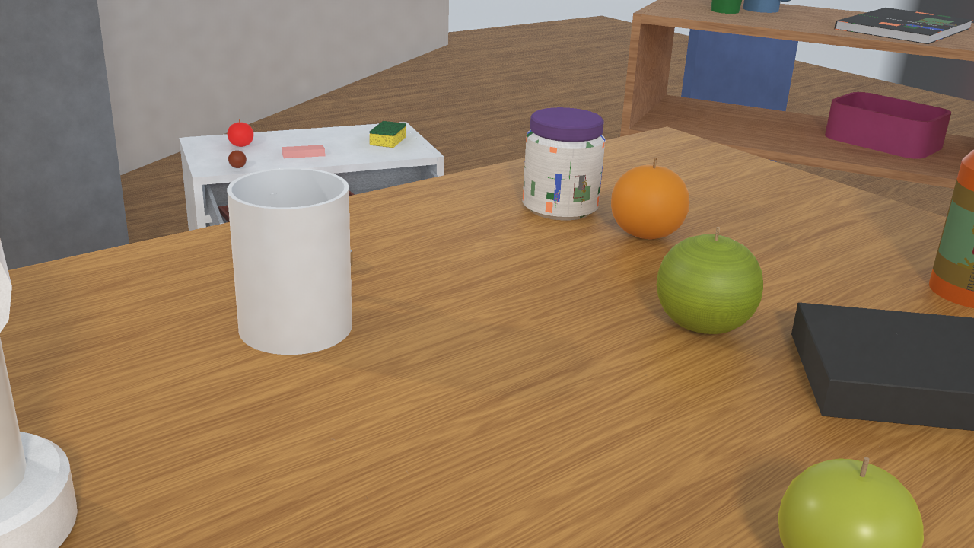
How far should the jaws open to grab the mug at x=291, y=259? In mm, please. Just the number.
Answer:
80
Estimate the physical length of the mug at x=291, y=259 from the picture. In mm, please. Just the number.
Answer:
137
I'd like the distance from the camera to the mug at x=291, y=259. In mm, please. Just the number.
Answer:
628
